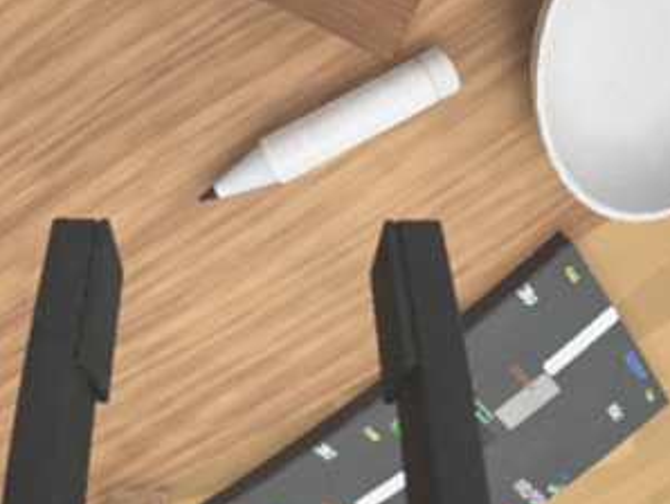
Measured point to point, the point at x=468, y=129 and the book at x=531, y=419 are 17 centimetres apart.
Between the book at x=531, y=419 and the marker at x=342, y=124, the object deeper in the scene is the book.
The bowl at x=653, y=59 and the marker at x=342, y=124 sit about 15 centimetres from each other.
Measured from the camera, the point at x=662, y=244 is 32 centimetres away.
As for the bowl at x=653, y=59 and the point at x=163, y=46, the farther away is the bowl at x=653, y=59.
The point at x=342, y=194 appears at a camera distance of 27 centimetres.
The point at x=468, y=129 lies at roughly 27 centimetres from the camera.
